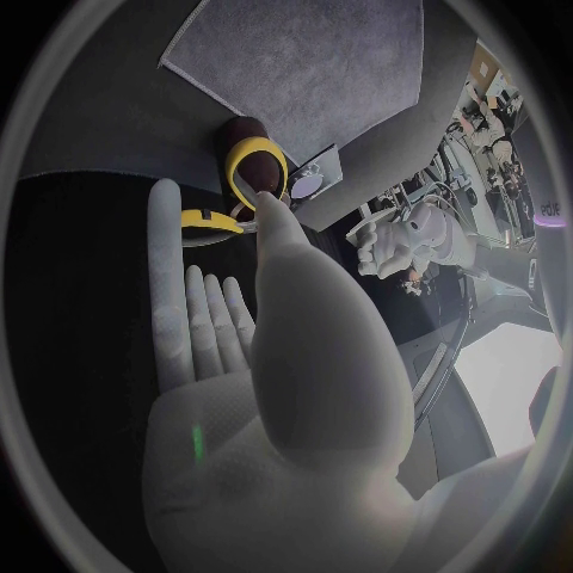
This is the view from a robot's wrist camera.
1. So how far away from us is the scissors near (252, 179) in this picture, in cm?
15.2
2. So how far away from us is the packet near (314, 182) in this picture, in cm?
35.3
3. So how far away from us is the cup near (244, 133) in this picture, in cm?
15.6
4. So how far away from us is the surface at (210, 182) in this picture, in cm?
23.6
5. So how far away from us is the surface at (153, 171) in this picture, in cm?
15.7
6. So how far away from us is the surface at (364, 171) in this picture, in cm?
39.2
